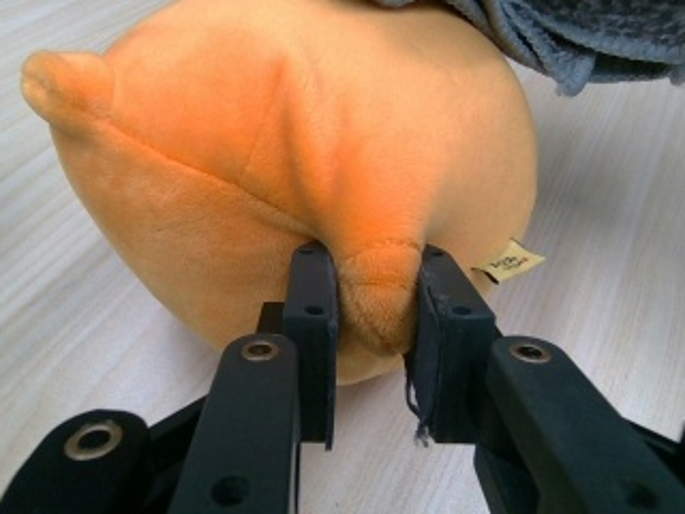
Estimate the camera's range to pixel (390, 305). (Unit: centimetres) No need to be exact. Spell it out.
nine centimetres
Checking: how far is pixel (18, 142) from pixel (373, 352)? (Unit: centimetres) No need to be exact. Spell it out.
twenty-three centimetres
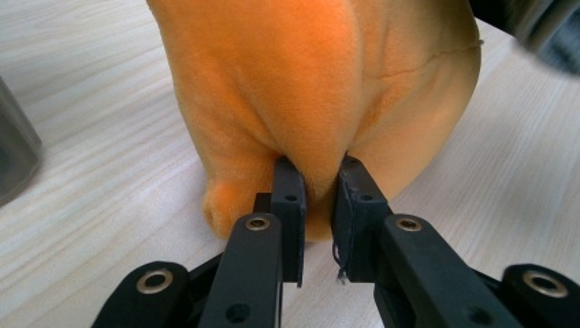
Estimate the camera's range to pixel (298, 77). (Unit: centimetres) No need to be exact. Spell it out.
nine centimetres
Checking: how far is pixel (523, 146) from pixel (298, 77)? (Unit: centimetres) No need to be exact. Spell it out.
twenty centimetres
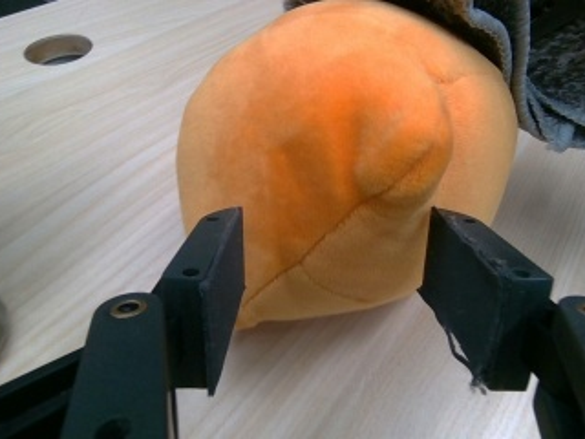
Estimate the camera's range to pixel (569, 136). (Unit: centimetres) No need to be exact. Spell it out.
fifteen centimetres
Checking: how far is pixel (359, 238) from pixel (569, 136)? (Unit: centimetres) No need to be exact. Spell it out.
ten centimetres
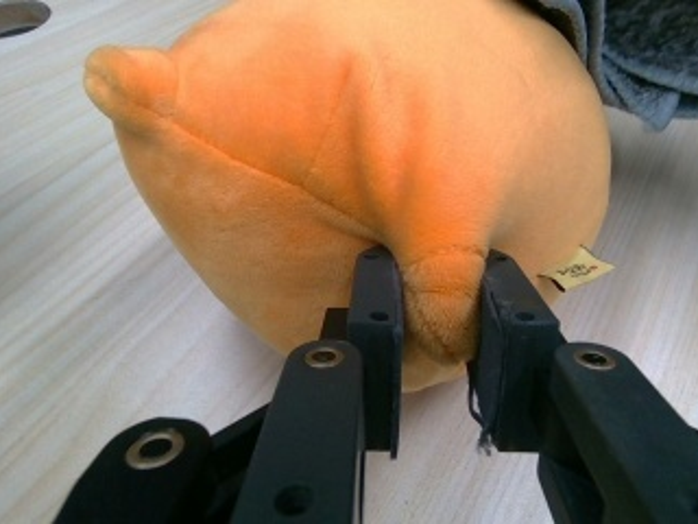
Estimate the camera's range to pixel (9, 51). (Unit: centimetres) No need to be exact. Spell it out.
twenty-nine centimetres
Checking: how far is pixel (175, 337) from pixel (9, 51)? (Unit: centimetres) No need to be exact. Spell it out.
twenty-three centimetres
